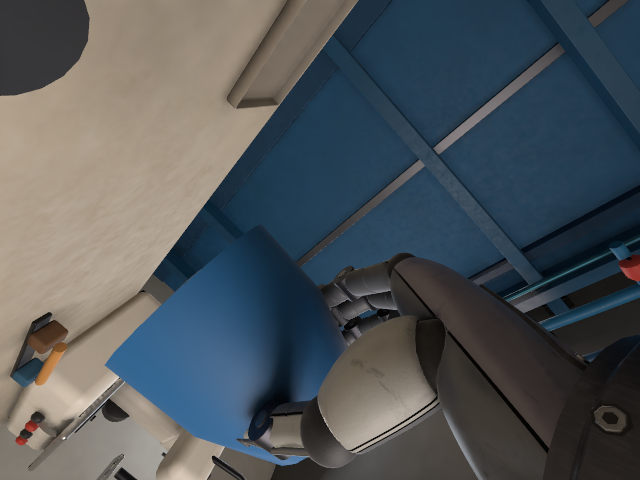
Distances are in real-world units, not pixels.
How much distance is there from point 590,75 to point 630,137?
48.1 cm

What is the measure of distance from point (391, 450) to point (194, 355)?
10.030ft

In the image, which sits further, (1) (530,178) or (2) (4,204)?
(1) (530,178)

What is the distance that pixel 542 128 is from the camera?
1963mm

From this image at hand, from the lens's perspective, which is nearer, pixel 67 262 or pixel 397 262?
pixel 397 262

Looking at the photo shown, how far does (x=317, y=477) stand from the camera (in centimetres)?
292.0

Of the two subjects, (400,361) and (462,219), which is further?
(462,219)

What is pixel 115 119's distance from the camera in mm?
373

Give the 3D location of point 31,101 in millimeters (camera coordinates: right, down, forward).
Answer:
(-265, -127, 272)

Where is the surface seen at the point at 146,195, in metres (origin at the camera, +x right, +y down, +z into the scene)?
(-0.360, -0.092, 0.615)

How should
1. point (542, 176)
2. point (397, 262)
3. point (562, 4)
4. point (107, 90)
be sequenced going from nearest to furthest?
point (397, 262), point (107, 90), point (562, 4), point (542, 176)

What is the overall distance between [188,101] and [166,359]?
18.47 inches

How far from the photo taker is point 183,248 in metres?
3.392

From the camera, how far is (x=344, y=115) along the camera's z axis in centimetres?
229.0

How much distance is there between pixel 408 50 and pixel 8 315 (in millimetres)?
2340

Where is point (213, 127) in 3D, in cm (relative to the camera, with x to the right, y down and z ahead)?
(-21.7, -22.9, 60.4)

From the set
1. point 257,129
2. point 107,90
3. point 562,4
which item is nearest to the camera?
point 107,90

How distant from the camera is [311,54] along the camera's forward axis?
649mm

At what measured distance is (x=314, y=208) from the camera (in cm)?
270.8

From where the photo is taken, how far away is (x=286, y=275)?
12.9cm

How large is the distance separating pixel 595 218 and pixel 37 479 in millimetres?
4571

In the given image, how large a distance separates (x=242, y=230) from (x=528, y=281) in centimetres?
253.2

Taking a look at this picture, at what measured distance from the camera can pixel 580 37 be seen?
5.155 ft
